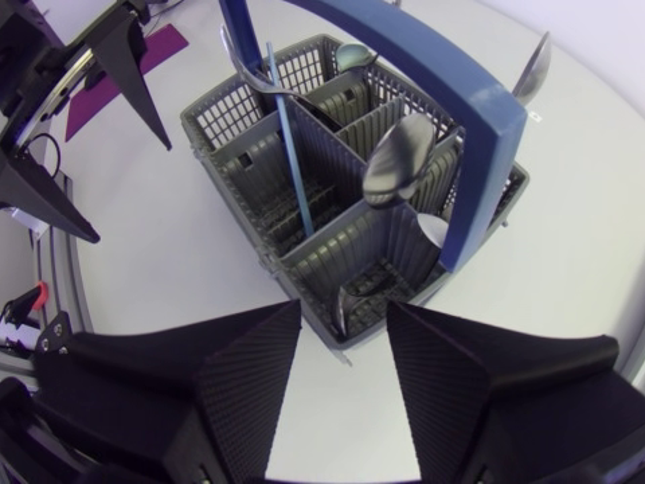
**I want to know how far point (x=562, y=156) is from the camera. Give it in meters.**
about 0.276 metres

**For this image, determine the depth of point (x=488, y=121). Give it in meters.**
about 0.062 metres

**How far from the camera would you say point (x=453, y=405) is? Give it in meters.**
about 0.066 metres

**What's the camera's distance to point (x=122, y=258)? Give it in meters.**
about 0.318 metres

**quick check: point (x=234, y=141) or point (x=395, y=54) closer to cam?**
point (x=395, y=54)

